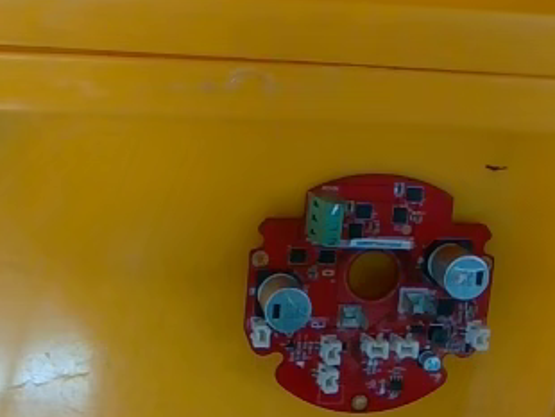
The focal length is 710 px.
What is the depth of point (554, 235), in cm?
26.3
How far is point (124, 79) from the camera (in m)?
0.170
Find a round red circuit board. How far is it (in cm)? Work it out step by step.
Pixel: (355, 301)
Edge pixels: (248, 287), (488, 299)
Apparent span = √((488 − 248)² + (299 − 287)²) = 240 px
True span ≈ 9.0 cm
Depth = focal length × true span ÷ apparent span = 710 × 9.0 ÷ 240 = 26.6 cm
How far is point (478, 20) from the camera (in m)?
0.169
